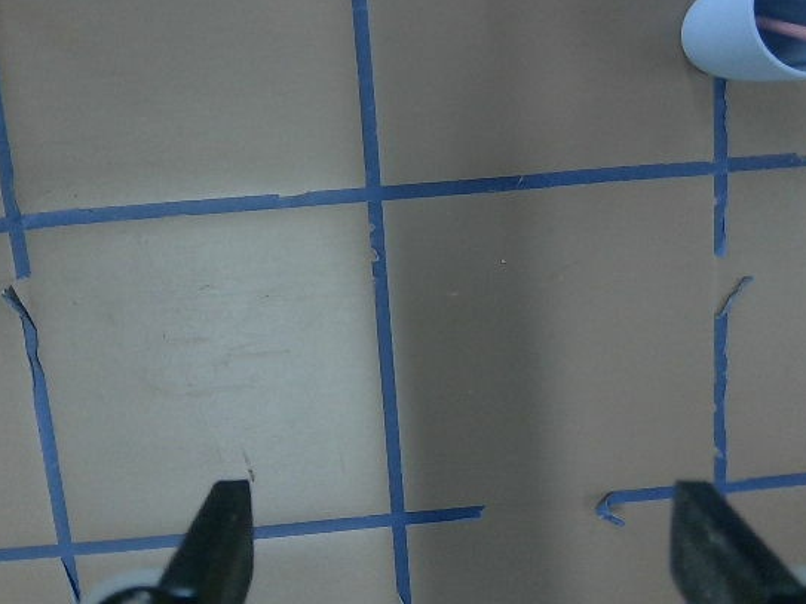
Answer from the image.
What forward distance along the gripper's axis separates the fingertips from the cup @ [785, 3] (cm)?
29.4 cm

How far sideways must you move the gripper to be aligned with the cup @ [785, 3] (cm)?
right: 22.5 cm

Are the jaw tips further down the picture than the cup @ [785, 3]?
yes

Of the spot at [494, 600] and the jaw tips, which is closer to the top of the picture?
the jaw tips

